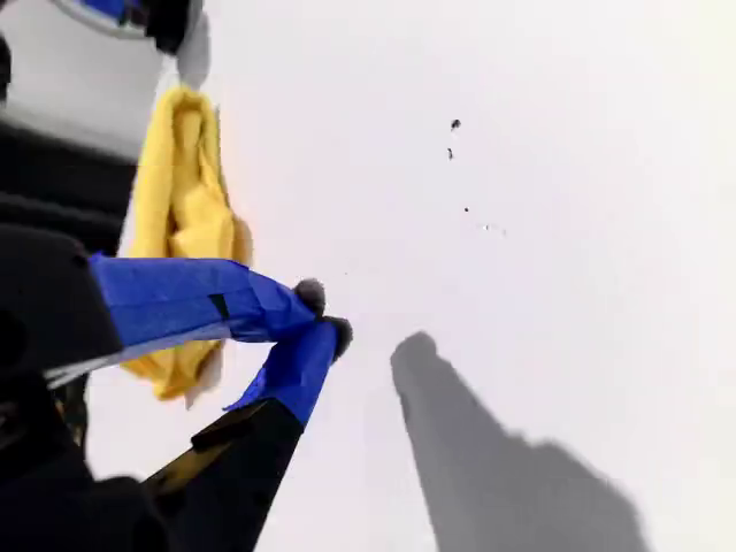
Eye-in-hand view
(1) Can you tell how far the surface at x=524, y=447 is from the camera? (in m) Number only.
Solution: 0.117
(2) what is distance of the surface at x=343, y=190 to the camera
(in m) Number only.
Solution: 0.192
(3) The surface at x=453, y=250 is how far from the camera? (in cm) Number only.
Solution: 14.3
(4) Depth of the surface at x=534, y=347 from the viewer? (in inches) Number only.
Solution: 4.7
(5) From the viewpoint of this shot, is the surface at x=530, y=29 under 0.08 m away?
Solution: nope
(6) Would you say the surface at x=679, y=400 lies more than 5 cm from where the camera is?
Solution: yep
